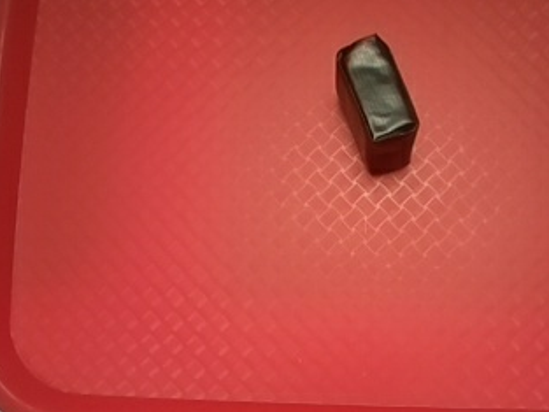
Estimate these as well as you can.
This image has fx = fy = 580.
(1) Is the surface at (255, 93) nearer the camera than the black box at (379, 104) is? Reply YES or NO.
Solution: NO
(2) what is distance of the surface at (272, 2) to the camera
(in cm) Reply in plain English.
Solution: From where the picture was taken, the surface at (272, 2) is about 29.5 centimeters away.
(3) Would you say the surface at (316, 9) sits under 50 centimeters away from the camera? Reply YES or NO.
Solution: YES
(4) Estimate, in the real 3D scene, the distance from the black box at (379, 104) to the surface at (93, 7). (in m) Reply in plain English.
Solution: The surface at (93, 7) lies at a distance from the black box at (379, 104) of about 0.156 meters.
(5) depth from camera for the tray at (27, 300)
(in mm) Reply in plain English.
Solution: From where the picture was taken, the tray at (27, 300) is about 280 millimeters away.
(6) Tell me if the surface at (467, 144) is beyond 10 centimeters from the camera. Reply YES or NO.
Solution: YES
